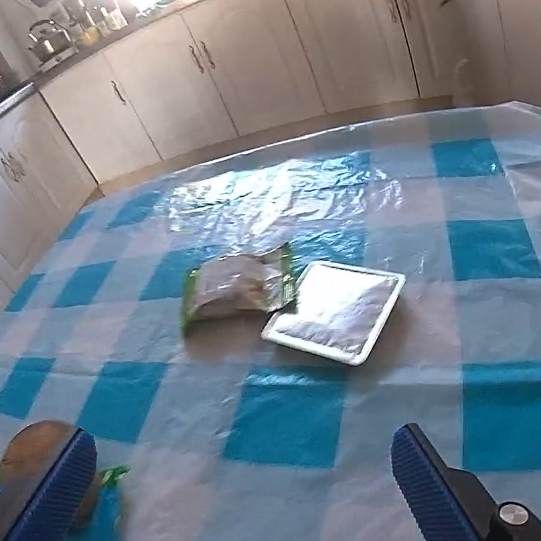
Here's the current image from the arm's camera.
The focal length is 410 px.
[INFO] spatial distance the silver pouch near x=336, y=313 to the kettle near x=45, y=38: 2320 millimeters
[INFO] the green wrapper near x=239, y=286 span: 75 millimeters
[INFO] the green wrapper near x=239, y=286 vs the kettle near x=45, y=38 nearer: the green wrapper
